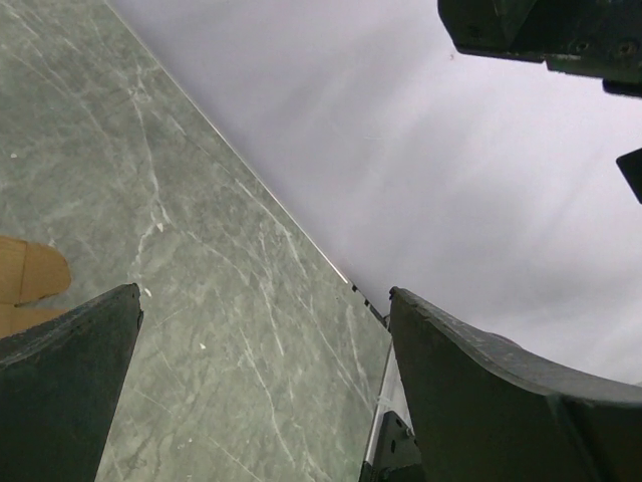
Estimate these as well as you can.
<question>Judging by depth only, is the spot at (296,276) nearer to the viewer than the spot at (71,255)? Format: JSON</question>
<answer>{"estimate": false}</answer>
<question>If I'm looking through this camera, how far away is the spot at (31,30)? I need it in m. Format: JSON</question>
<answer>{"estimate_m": 0.405}</answer>
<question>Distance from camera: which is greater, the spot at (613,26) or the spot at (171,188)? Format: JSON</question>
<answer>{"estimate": "spot at (171,188)"}</answer>
